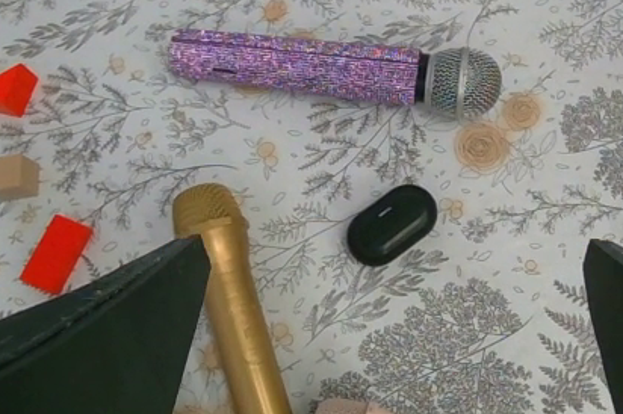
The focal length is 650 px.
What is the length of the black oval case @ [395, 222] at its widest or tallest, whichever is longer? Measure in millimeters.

66 mm

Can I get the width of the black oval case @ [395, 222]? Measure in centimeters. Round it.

4 cm

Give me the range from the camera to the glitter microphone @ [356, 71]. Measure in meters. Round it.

0.45 m

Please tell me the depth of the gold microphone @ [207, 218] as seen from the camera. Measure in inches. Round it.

16 in

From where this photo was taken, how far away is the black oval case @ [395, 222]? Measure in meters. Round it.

0.43 m

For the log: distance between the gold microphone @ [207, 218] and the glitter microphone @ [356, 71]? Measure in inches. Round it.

6 in

